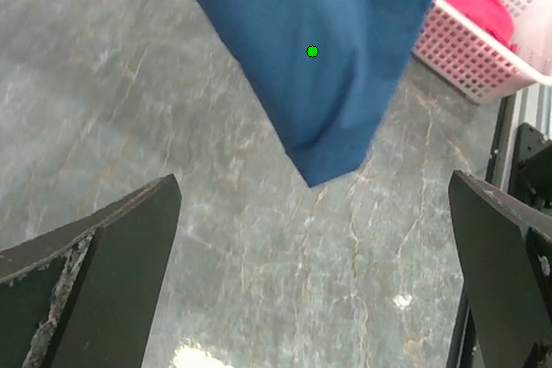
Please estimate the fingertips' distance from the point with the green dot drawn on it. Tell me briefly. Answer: Close to 7.4 cm.
